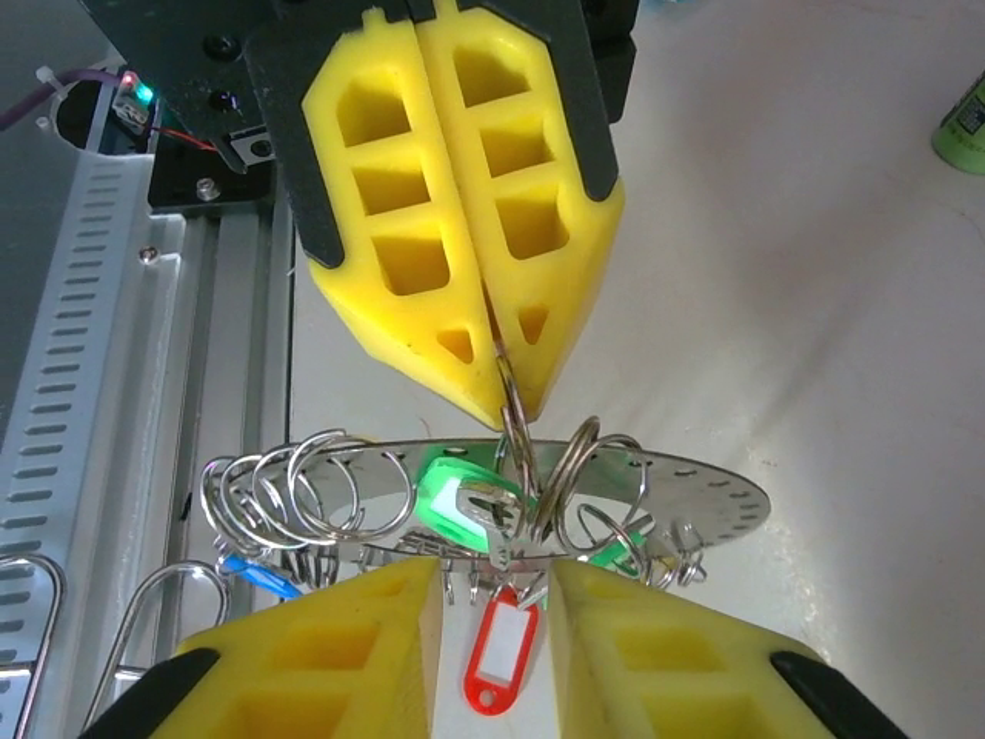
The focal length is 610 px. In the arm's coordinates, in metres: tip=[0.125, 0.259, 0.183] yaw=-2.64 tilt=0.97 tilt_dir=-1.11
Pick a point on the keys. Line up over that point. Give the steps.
Keys: pixel (460, 498)
Where the gripper would land: (470, 656)
Offset right in the image ≈ -0.007 m
Offset up in the image ≈ 0.017 m
Image right, in the arm's axes = (cos(yaw), sin(yaw)) = (cos(-2.64), sin(-2.64)) = (-0.877, -0.481)
Image up, in the arm's axes = (-sin(yaw), cos(yaw)) = (0.481, -0.877)
Move = offset right × image right + offset up × image up = -0.007 × (-0.877, -0.481) + 0.017 × (0.481, -0.877) = (0.014, -0.012) m
Target = tip + move = (0.125, 0.259) + (0.014, -0.012) = (0.139, 0.247) m
Distance to move = √(0.014² + (-0.012)²) = 0.018 m
Lined up already (within 0.02 m)? 0.018 < 0.02, so yes
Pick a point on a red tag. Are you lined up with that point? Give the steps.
Red tag: pixel (497, 664)
Where the gripper would land: (470, 656)
Offset right in the image ≈ 0.012 m
Offset up in the image ≈ -0.002 m
Image right, in the arm's axes = (cos(yaw), sin(yaw)) = (cos(-2.64), sin(-2.64)) = (-0.877, -0.481)
Image up, in the arm's axes = (-sin(yaw), cos(yaw)) = (0.481, -0.877)
Move = offset right × image right + offset up × image up = 0.012 × (-0.877, -0.481) + (-0.002) × (0.481, -0.877) = (-0.011, -0.004) m
Target = tip + move = (0.125, 0.259) + (-0.011, -0.004) = (0.114, 0.255) m
Distance to move = √((-0.011)² + (-0.004)²) = 0.012 m
Lined up (within 0.02 m)? 0.012 < 0.02, so yes
